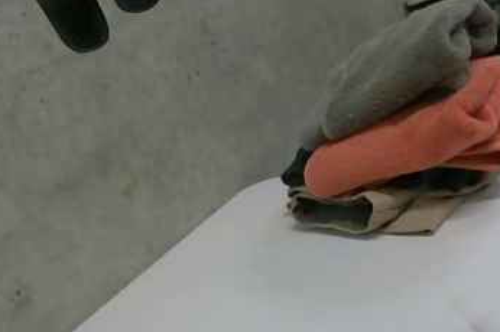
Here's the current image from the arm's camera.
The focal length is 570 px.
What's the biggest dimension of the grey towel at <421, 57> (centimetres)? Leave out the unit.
20.8
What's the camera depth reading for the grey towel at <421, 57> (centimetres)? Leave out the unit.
54.5
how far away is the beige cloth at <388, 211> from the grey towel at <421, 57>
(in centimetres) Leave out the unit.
15.8
